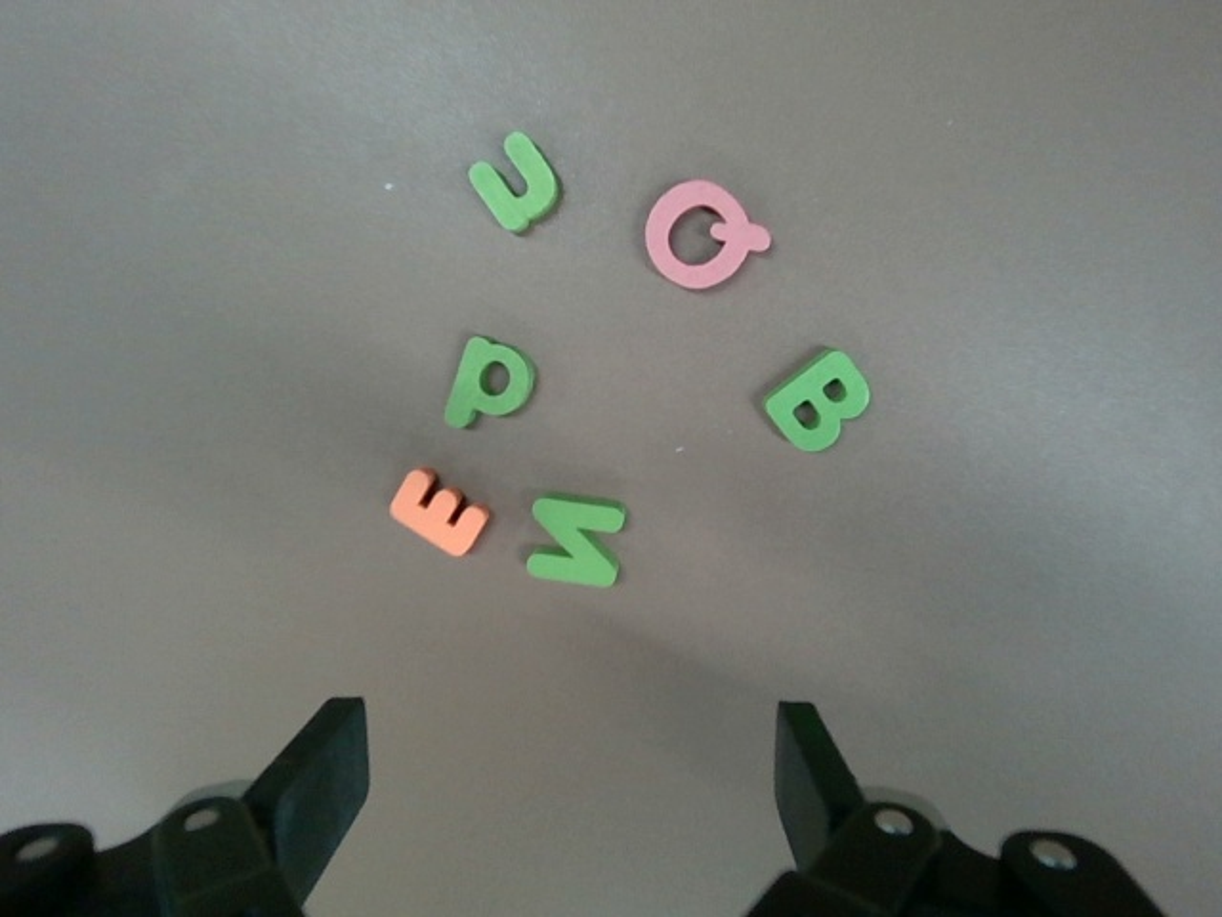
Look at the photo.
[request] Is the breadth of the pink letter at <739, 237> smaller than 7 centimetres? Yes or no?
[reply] Yes
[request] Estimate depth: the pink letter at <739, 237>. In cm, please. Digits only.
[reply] 23
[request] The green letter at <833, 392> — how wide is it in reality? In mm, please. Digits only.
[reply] 32
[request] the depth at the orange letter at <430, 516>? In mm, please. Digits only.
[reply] 261
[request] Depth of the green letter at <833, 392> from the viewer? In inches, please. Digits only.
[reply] 10
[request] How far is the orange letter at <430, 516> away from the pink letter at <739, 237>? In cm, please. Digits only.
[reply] 14
